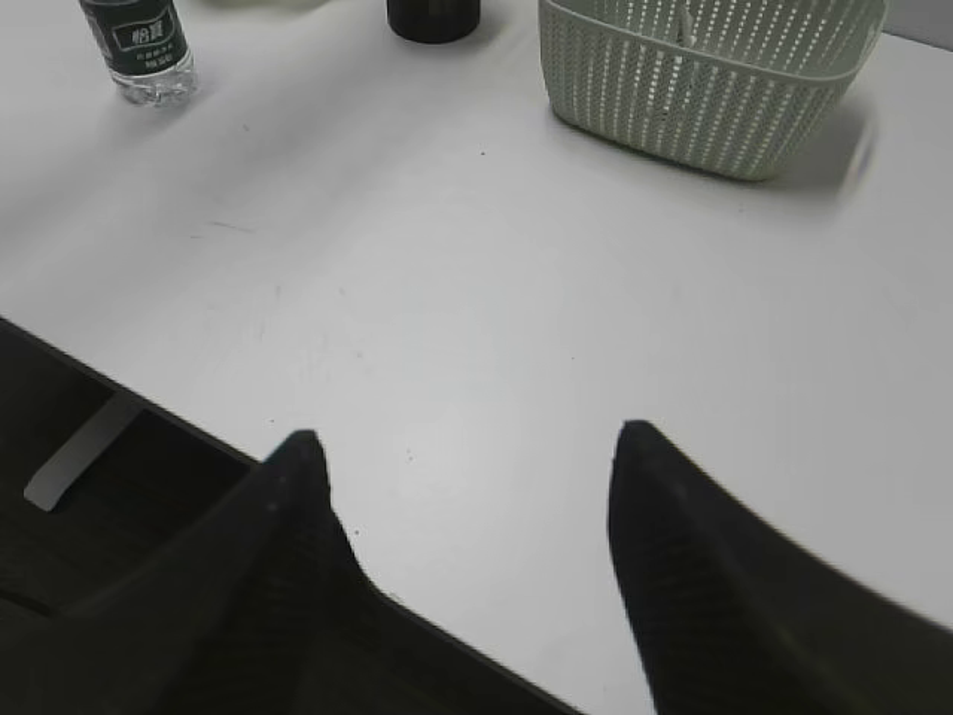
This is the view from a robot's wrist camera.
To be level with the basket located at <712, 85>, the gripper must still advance 35 cm.
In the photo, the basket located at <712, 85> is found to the right of the gripper.
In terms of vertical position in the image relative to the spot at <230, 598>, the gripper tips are further up.
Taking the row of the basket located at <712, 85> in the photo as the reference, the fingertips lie below it.
